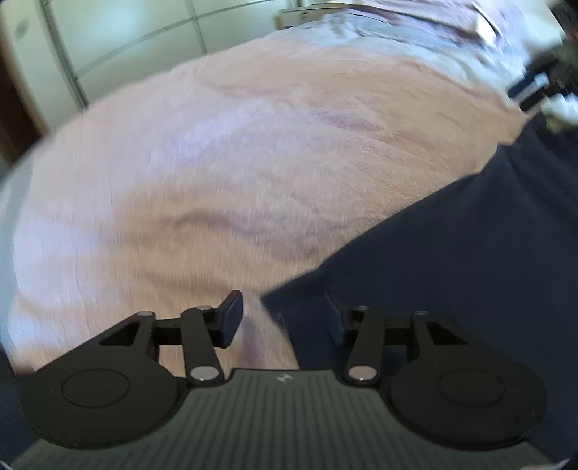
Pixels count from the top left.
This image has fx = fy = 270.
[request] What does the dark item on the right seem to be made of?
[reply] It seems to be made of soft woven or knitted fabric.
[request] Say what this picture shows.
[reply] A dark navy piece of fabric lies on a wrinkled pale pinkish-beige cloth, with the black fingers of a gripper in front.
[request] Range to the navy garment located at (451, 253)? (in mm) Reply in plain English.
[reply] By my estimate, the navy garment located at (451, 253) is 147mm from the camera.
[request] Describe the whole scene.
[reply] A pale, wrinkled cloth covers most of the view, and a dark navy fabric item is spread over its right side. Two black gripper fingers with ridged edges reach in from the bottom. Blurry pale panels and more light fabric are visible along the top.
